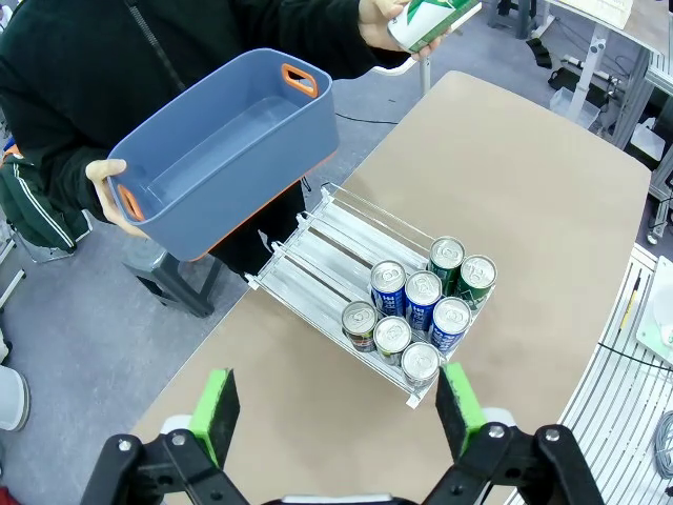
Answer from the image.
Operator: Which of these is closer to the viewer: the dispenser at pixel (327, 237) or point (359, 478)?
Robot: Point (359, 478).
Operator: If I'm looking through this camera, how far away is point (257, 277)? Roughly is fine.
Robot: About 71 centimetres.
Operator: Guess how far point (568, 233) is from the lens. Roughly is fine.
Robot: About 65 centimetres.
